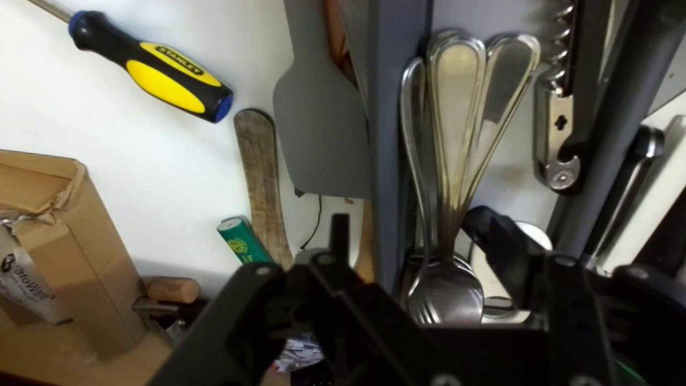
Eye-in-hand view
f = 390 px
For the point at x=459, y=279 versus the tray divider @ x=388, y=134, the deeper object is the point at x=459, y=279.
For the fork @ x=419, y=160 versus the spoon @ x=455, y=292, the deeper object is the spoon.
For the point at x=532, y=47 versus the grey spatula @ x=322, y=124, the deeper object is the grey spatula @ x=322, y=124.
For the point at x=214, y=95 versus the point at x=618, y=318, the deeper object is the point at x=214, y=95.
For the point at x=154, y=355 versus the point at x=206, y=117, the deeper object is the point at x=154, y=355.
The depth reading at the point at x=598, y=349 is 78 mm.
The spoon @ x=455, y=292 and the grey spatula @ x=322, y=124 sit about 139 mm from each other.
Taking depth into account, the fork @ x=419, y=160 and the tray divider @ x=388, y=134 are 40 mm apart.
